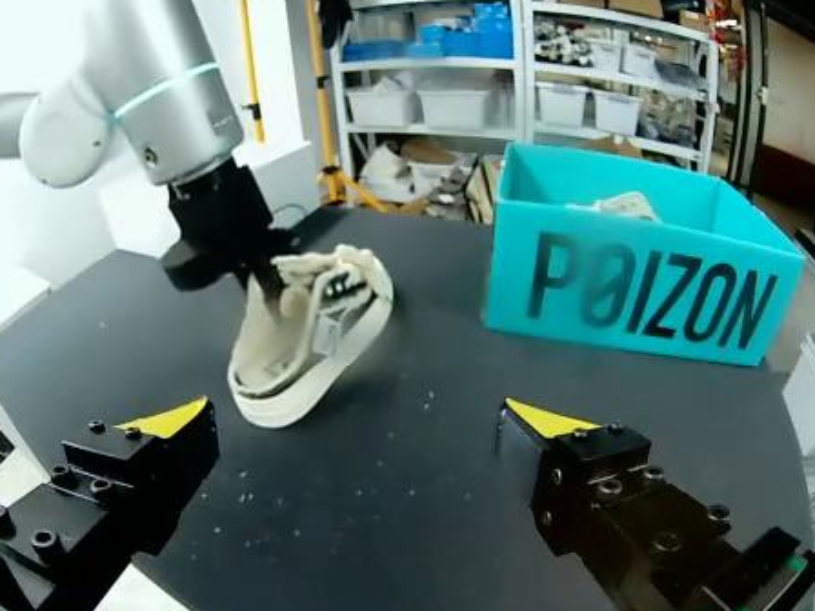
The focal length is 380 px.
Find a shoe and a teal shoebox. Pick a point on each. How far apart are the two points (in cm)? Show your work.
Shoe: at (291, 351), depth ≈ 35.9 cm
Teal shoebox: at (606, 288), depth ≈ 33.5 cm
Difference across the image ≈ 32.4 cm
Depth difference = 35.9 - 33.5 = 2.4 cm
Straight-line distance = √(difference across the image² + depth difference²) = √(32.4² + 2.4²) = 32.5 cm
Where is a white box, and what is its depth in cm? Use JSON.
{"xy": [563, 100], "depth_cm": 175.6}
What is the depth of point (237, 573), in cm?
20.6
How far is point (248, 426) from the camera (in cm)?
33.3
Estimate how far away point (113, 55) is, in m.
0.214
